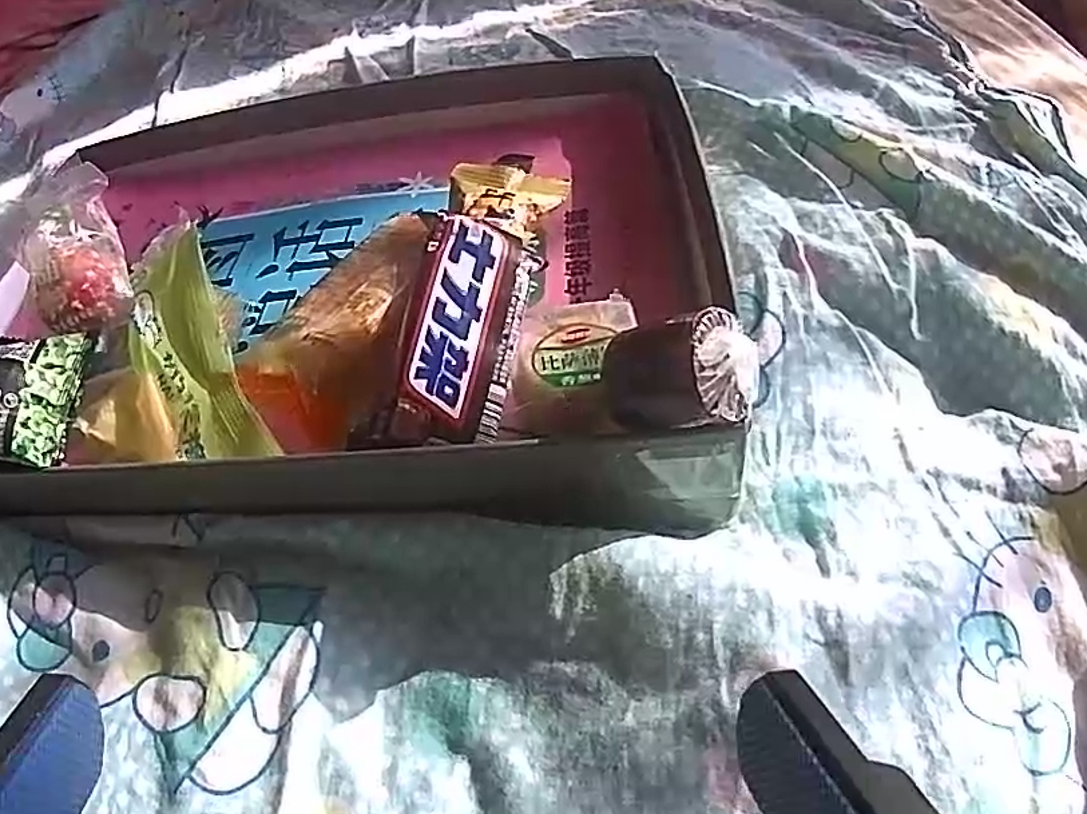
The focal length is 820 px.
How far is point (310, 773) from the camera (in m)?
0.190
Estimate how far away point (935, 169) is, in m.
0.259
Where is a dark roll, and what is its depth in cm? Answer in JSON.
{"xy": [670, 370], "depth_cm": 17.9}
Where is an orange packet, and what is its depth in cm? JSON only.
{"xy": [342, 330], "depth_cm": 24.3}
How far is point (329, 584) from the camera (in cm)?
22.3
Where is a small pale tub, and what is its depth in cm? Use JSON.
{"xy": [570, 357], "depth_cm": 21.7}
